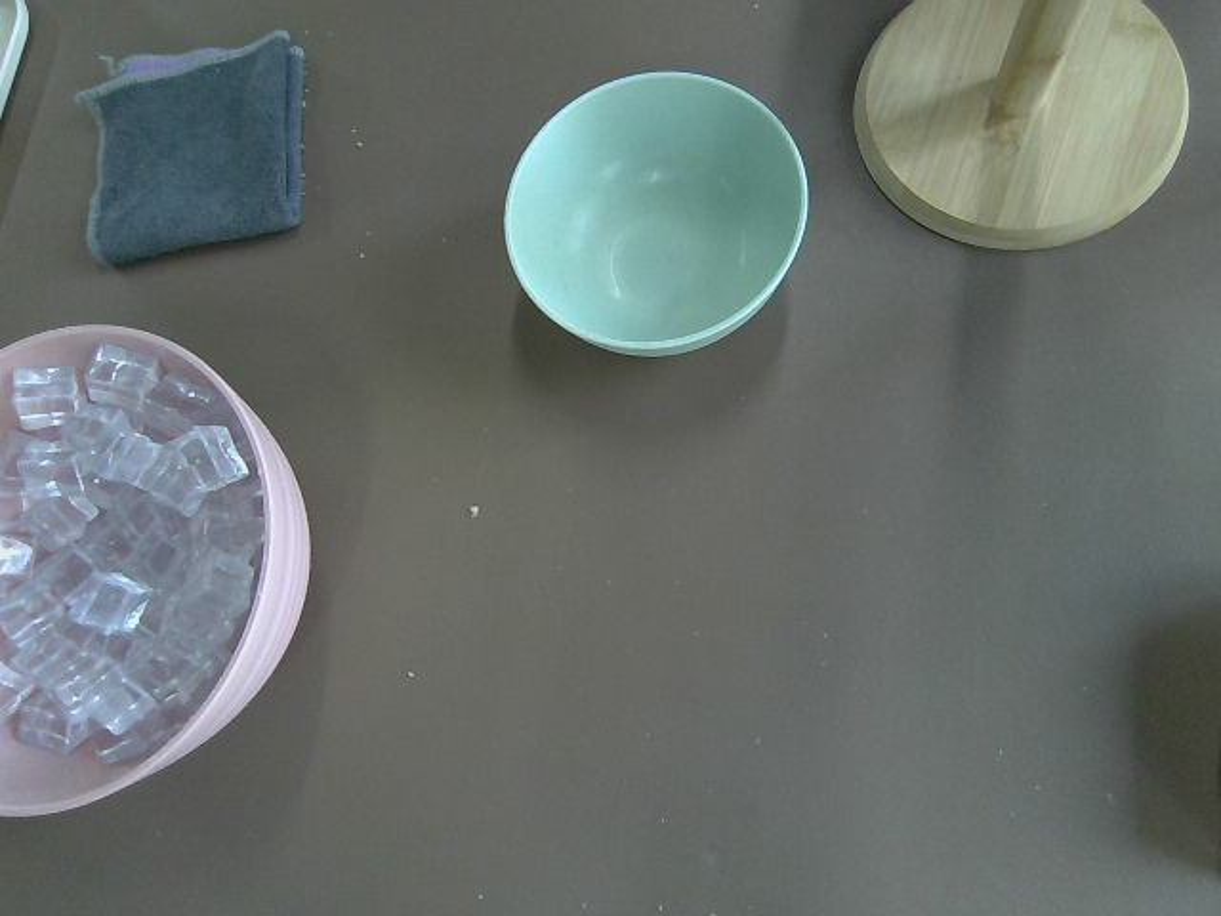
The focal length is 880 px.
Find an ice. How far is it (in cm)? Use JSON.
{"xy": [44, 392], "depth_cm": 39.1}
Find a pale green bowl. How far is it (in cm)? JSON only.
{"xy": [659, 201], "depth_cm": 43.7}
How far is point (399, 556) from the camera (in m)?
0.43
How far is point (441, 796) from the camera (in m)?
0.40
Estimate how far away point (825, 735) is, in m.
0.38
